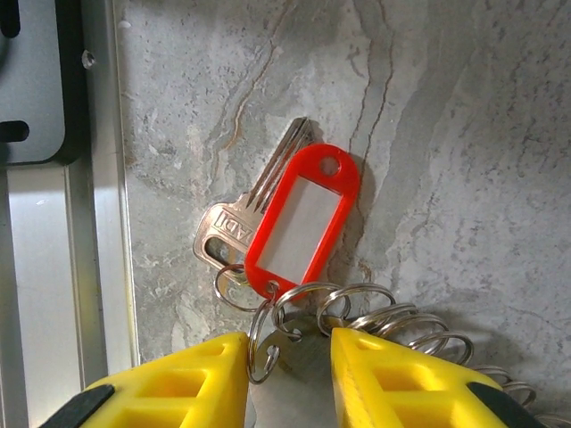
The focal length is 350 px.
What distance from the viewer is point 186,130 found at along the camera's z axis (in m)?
0.107

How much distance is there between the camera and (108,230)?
0.111 m

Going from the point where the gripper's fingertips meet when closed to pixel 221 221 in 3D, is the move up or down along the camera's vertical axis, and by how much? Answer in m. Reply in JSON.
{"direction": "up", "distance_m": 0.033}

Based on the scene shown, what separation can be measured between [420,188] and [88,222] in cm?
10.4

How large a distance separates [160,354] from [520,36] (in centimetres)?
14.4

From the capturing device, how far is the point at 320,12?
0.102m

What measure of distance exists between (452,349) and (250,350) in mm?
60

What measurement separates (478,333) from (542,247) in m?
0.031

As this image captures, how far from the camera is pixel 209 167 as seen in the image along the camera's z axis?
10.7cm

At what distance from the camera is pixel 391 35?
0.329 feet

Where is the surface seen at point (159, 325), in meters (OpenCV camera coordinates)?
(-0.041, 0.035, 0.110)

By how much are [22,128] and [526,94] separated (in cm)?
14.7

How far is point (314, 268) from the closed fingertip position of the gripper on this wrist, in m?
0.023

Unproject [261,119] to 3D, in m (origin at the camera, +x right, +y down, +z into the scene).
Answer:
(-0.007, -0.028, 0.105)

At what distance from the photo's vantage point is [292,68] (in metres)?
0.103

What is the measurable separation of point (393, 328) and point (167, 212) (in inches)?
3.04

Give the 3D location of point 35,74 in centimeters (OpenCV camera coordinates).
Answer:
(-7.3, -4.1, 10.1)

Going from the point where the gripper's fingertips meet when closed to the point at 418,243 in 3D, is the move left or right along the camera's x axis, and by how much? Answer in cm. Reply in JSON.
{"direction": "right", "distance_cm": 3.8}

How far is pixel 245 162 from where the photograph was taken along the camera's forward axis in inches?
4.15

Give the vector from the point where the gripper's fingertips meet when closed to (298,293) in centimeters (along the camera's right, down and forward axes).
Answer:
(0.2, -1.2, 0.9)

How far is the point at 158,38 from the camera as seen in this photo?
0.348 feet

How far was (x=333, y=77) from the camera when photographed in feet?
0.335
